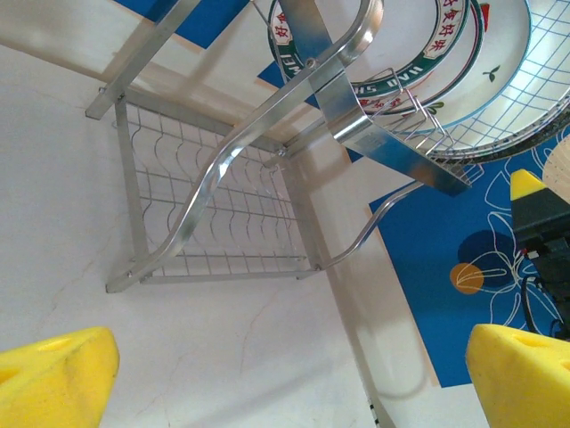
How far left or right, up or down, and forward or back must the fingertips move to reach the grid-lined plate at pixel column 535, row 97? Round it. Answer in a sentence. You'd move 10in right, 1in up and 12in forward.
